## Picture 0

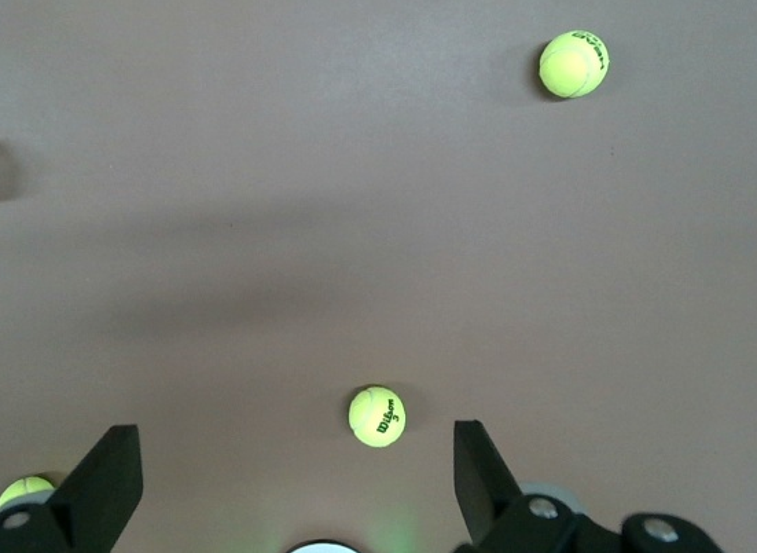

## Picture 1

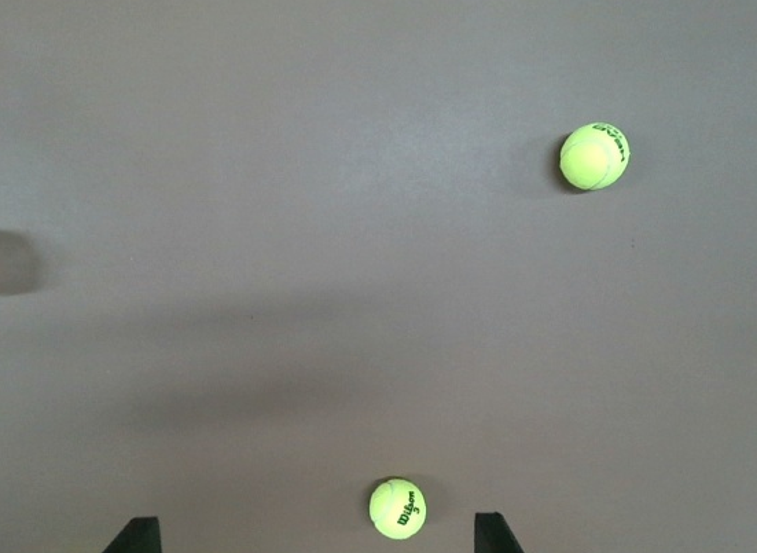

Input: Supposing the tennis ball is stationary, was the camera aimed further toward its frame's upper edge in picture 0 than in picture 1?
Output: no
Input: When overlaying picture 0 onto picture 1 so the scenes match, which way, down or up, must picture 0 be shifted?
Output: down
